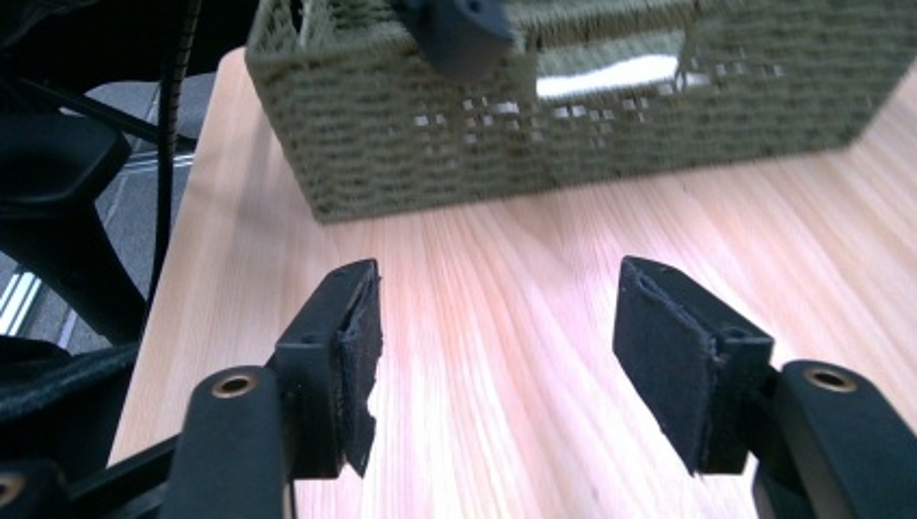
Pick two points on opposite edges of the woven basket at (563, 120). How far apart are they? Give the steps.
Physical size ~ 38.9 cm
Edge pixels: (264, 111), (879, 111)
Size in the image = 879 - 264 = 615 px
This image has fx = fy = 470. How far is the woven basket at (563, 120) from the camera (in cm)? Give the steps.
Distance from the camera = focal length * physical size / size in the image = 470 * 38.9 / 615 = 29.7 cm
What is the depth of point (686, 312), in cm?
7.6
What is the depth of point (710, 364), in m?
0.069
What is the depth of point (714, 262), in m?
0.280
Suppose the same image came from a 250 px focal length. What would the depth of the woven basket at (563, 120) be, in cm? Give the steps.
Distance from the camera = focal length * physical size / size in the image = 250 * 38.9 / 615 = 15.8 cm
